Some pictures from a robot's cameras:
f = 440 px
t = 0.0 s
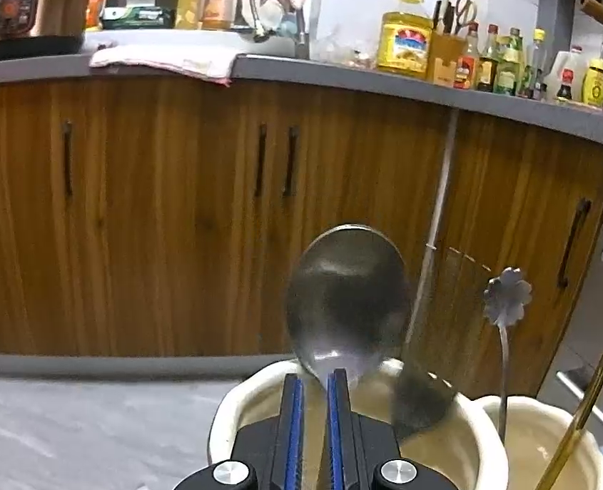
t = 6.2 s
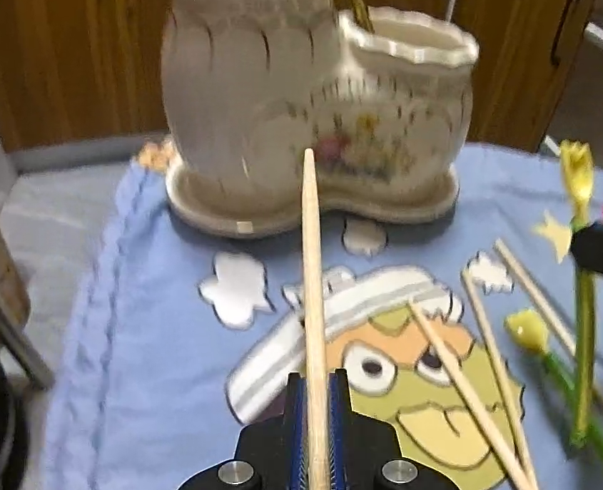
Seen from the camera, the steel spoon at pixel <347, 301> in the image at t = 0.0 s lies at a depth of 13.7cm.
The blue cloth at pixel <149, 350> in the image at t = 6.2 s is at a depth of 19.9cm.
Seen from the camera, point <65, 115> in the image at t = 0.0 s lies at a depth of 76.1cm.
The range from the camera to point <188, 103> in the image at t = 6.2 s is 19.2cm.
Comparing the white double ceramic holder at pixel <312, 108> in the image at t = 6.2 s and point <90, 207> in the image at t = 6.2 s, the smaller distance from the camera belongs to the white double ceramic holder at pixel <312, 108> in the image at t = 6.2 s.
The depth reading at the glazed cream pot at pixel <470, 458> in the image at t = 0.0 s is 11.2cm.
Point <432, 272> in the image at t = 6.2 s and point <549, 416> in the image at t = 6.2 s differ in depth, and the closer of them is point <549, 416> in the image at t = 6.2 s.
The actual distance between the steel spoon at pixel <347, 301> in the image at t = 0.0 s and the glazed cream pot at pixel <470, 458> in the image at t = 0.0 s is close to 6.2cm.
